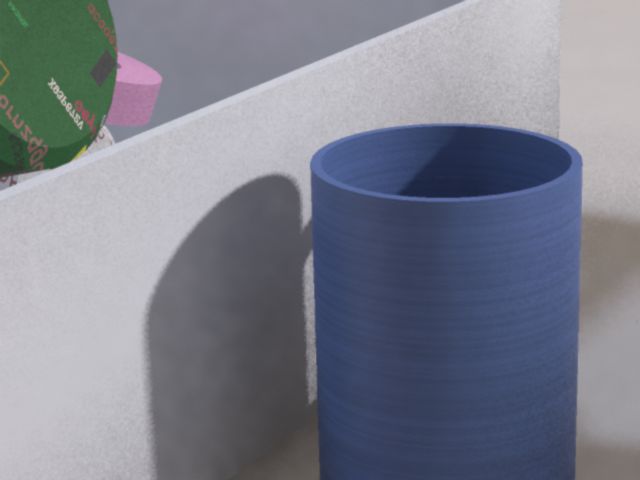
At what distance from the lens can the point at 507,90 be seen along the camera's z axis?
0.682m

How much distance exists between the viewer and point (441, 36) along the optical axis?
62.6cm

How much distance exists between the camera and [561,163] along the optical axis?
0.511 metres

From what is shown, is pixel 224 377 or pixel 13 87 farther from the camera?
pixel 224 377

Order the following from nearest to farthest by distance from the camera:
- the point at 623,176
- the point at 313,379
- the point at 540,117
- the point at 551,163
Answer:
the point at 551,163, the point at 313,379, the point at 540,117, the point at 623,176

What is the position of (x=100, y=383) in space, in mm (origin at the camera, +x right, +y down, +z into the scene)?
(-61, 40, 478)

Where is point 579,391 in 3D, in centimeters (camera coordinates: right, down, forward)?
(9.1, 5.3, 60.0)

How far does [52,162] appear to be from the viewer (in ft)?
1.691

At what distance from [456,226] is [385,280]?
26 mm

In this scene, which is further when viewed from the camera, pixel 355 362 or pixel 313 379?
pixel 313 379

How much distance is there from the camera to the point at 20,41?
504 mm

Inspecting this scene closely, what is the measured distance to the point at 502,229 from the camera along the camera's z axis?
18.43 inches

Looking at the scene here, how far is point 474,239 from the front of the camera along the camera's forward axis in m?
0.467

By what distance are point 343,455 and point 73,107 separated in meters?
0.132

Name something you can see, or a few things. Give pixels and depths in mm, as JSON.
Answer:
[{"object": "mug", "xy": [447, 303], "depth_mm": 473}]

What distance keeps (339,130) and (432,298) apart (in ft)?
0.376

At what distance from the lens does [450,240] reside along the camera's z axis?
46.7 cm
